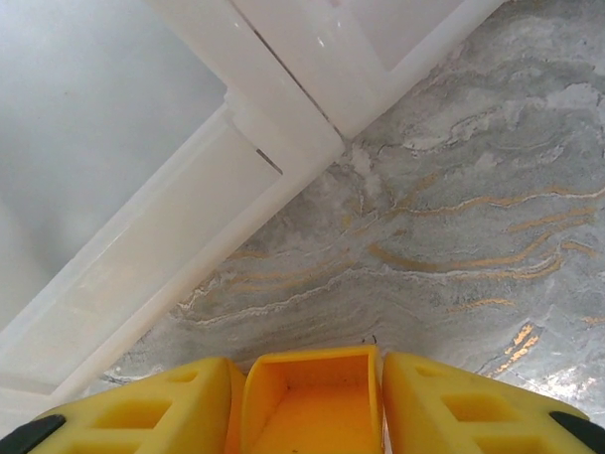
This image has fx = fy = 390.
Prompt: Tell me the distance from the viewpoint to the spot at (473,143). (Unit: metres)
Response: approx. 0.112 m

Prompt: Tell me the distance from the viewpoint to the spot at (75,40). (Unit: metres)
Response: approx. 0.141 m

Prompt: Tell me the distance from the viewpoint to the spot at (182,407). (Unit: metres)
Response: approx. 0.067 m

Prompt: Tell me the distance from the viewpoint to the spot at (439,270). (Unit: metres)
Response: approx. 0.115 m

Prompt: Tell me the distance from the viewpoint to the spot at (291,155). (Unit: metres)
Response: approx. 0.088 m

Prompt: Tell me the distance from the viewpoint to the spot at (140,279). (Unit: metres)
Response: approx. 0.095 m

